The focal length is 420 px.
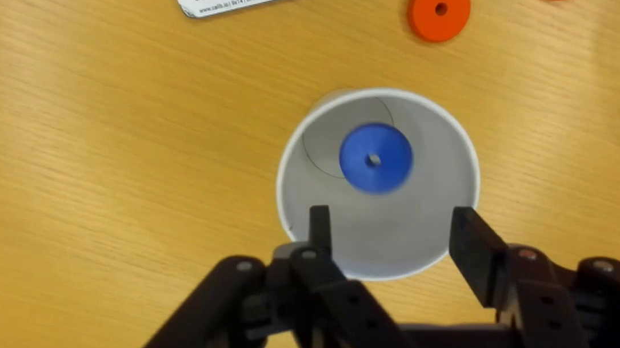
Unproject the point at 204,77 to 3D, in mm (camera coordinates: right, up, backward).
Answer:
(-66, 60, -264)

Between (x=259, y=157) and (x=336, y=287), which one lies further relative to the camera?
(x=259, y=157)

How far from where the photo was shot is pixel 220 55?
0.853 feet

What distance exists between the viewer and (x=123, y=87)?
0.26 metres

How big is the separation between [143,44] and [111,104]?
44 millimetres

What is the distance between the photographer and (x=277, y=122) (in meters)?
0.28

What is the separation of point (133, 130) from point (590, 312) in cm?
25.7

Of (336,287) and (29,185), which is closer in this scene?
(336,287)

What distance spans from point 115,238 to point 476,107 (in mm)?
264

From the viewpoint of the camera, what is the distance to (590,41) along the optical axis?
26.7 cm

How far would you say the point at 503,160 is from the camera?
0.29m

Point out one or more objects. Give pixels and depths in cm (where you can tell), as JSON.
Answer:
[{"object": "white cup", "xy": [429, 217], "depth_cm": 21.9}, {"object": "blue circle", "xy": [386, 170]}]

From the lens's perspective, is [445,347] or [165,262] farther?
[165,262]

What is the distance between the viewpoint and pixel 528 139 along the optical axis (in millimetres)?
286

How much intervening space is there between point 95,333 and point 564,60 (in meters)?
0.39

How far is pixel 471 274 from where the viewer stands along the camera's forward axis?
147 millimetres

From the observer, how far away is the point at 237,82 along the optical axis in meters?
0.27

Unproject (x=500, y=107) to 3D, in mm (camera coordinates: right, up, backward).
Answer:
(127, 45, -278)
